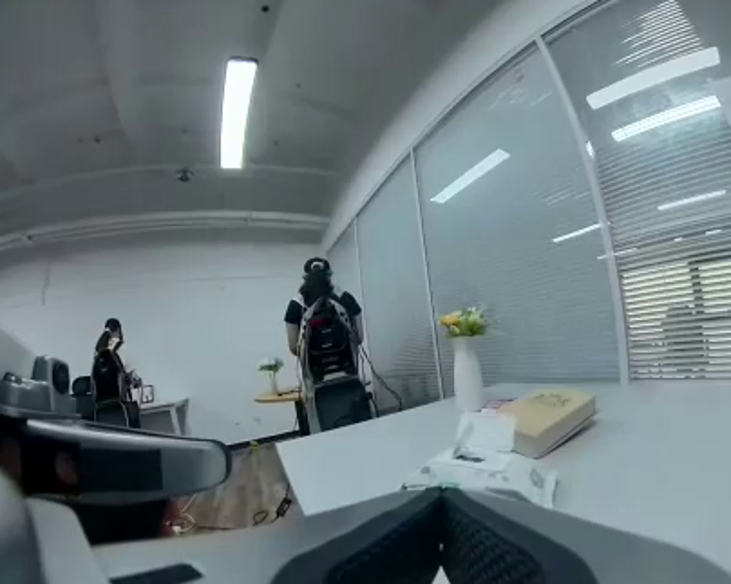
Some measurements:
<question>Less than 2 meters from the camera: is that where the spot at x=310, y=210 is?</question>
<answer>No.</answer>
<question>What's the z-distance of the spot at x=534, y=226 from the camera in m?</question>
<answer>Estimated at 1.06 meters.</answer>
<question>At what distance from the camera does the spot at x=259, y=344 appear in m?</question>
<answer>Depth: 3.63 meters.</answer>
<question>What's the distance to the spot at x=241, y=508 from the camera position in m?</question>
<answer>I'd say 1.60 meters.</answer>
<question>Roughly how far is the spot at x=234, y=145 from the spot at x=257, y=523 in the actual scene in m?</question>
<answer>About 3.01 meters apart.</answer>
<question>Is the spot at x=257, y=523 nearer the camera than the spot at x=214, y=297 is?</question>
<answer>Yes.</answer>
<question>Distance of the spot at x=234, y=145 from the lens in m?</question>
<answer>2.49 meters, roughly.</answer>
